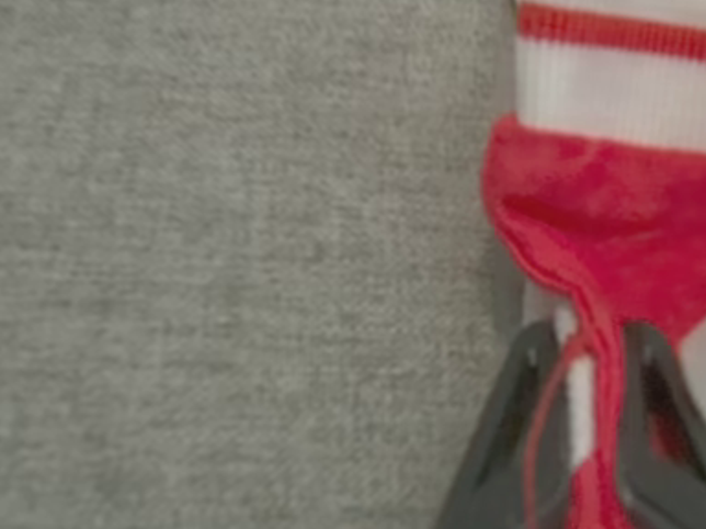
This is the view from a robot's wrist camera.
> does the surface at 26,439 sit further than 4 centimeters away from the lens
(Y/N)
Y
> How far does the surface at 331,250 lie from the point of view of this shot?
about 11.1 centimeters
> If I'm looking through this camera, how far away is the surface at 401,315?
about 10.7 centimeters
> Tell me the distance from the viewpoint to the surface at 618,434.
about 8.0 centimeters
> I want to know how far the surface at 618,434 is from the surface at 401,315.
about 3.4 centimeters
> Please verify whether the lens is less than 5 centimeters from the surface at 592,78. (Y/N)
N
